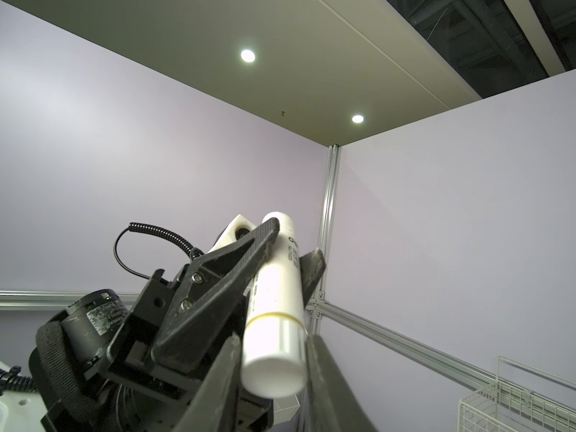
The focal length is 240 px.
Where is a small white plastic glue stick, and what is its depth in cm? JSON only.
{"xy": [274, 365], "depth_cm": 8.0}
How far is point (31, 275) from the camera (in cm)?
50.2
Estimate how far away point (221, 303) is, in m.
0.115
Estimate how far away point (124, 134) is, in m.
0.590
